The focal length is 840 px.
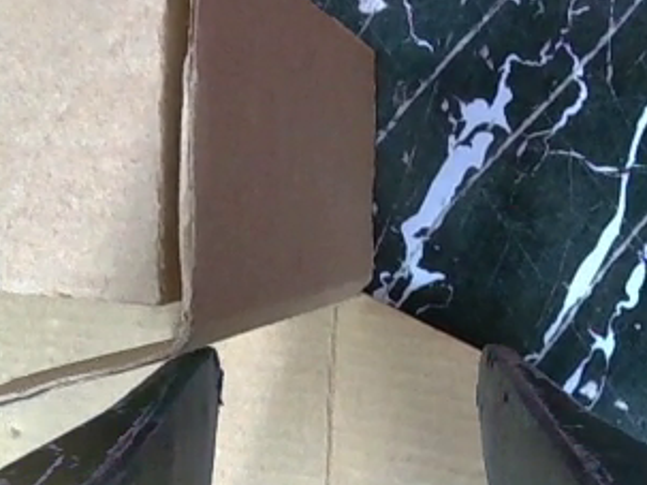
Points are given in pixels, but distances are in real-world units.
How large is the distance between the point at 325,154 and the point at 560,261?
5.9 cm

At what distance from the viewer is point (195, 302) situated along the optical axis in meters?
0.102

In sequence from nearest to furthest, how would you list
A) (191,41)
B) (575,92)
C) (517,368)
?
(191,41), (517,368), (575,92)

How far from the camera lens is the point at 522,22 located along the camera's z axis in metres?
0.176

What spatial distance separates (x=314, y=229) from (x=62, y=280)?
5.2 centimetres

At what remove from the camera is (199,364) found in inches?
5.30

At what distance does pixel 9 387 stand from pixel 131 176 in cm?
13.1

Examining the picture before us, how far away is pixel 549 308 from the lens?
0.578ft

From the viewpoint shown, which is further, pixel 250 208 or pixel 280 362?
pixel 280 362

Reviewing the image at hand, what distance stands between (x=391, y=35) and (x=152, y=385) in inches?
3.88

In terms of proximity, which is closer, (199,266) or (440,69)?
(199,266)

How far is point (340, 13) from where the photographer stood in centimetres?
18.7

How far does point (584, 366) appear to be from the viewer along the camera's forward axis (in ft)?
0.572

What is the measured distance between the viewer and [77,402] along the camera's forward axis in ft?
0.683

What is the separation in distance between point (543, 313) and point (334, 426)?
53 mm

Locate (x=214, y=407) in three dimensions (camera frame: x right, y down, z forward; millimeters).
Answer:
(-19, 28, 144)

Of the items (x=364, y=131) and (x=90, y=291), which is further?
(x=364, y=131)

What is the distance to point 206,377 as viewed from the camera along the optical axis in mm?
137

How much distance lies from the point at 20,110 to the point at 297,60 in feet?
0.153

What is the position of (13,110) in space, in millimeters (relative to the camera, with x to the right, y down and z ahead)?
(-38, -16, 105)

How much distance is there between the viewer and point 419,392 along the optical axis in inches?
7.19

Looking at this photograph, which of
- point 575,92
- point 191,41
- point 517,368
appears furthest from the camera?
point 575,92

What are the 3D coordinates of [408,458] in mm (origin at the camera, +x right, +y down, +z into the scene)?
(19, 48, 184)
